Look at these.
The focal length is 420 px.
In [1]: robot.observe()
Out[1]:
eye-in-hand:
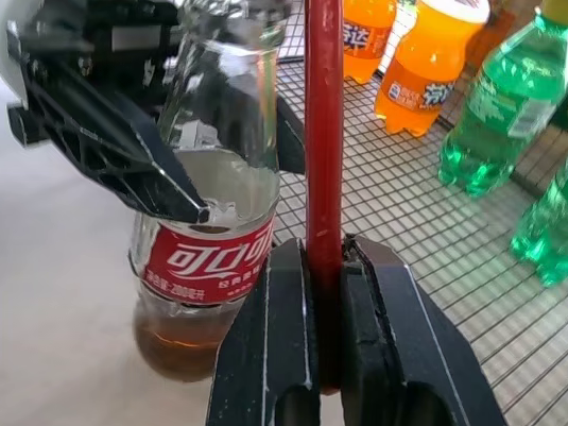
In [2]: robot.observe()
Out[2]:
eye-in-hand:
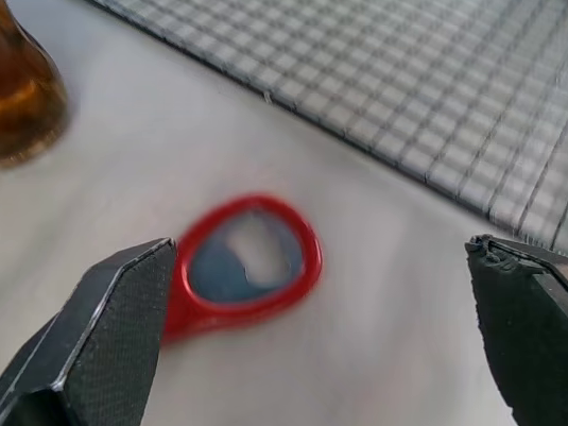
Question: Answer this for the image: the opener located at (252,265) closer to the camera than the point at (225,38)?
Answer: yes

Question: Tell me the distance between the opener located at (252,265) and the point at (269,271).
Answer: 0.6 cm

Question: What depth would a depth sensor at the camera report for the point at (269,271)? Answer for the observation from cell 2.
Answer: 14.7 cm

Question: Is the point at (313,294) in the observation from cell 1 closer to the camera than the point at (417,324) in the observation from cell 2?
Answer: yes

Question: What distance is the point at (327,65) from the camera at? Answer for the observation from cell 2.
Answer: 20.0 cm

